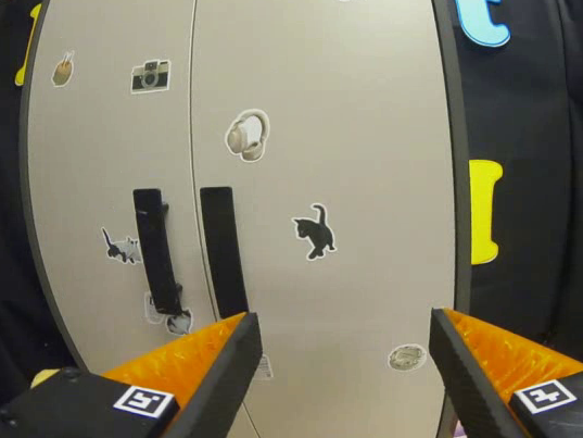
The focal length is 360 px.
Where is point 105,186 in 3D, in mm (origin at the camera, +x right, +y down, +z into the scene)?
(-214, -32, 359)

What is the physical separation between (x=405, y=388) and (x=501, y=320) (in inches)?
28.28

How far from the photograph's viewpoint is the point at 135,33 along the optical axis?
318 millimetres

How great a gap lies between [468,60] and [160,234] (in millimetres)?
862

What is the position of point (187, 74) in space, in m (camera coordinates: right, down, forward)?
(-0.113, -0.162, 0.321)

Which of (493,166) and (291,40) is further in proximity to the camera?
(493,166)

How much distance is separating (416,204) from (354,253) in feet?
0.263

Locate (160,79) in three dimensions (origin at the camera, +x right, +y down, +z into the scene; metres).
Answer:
(-0.146, -0.159, 0.326)

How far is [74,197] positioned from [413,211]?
1.270ft

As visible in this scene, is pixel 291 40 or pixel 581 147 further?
pixel 581 147

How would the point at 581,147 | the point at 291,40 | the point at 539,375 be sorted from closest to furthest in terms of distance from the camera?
the point at 539,375
the point at 291,40
the point at 581,147

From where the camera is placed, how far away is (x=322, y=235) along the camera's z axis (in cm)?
33.5

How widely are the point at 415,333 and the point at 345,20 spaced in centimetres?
37.9

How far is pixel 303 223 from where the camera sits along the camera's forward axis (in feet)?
1.100

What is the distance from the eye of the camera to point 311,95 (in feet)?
1.011

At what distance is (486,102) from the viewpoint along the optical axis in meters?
0.756

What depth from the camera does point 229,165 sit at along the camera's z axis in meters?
0.334

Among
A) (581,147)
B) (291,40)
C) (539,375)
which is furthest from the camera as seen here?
(581,147)

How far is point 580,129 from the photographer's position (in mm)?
681

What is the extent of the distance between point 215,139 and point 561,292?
105.6 cm

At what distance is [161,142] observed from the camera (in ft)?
1.113

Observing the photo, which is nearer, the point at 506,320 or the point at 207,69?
the point at 207,69

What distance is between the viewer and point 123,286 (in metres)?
0.382
